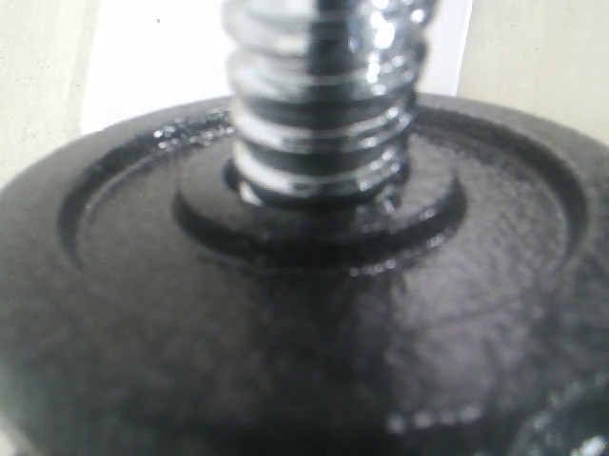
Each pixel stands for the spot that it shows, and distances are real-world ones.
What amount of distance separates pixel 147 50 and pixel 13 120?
90mm

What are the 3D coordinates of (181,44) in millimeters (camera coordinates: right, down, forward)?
(-72, -97, 280)

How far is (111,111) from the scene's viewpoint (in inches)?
11.03

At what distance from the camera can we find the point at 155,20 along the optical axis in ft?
0.925

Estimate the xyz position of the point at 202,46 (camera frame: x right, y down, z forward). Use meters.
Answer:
(-0.060, -0.096, 0.280)

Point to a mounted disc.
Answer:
[314,313]

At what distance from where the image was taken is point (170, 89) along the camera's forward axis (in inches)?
10.98

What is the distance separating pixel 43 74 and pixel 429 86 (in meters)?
0.233

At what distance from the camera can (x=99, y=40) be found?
283 mm

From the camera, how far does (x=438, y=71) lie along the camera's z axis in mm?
288

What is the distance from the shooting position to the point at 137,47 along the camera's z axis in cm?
28.2

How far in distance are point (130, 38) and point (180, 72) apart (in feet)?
0.120

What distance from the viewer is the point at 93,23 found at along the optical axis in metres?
0.284

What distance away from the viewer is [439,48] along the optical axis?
287mm
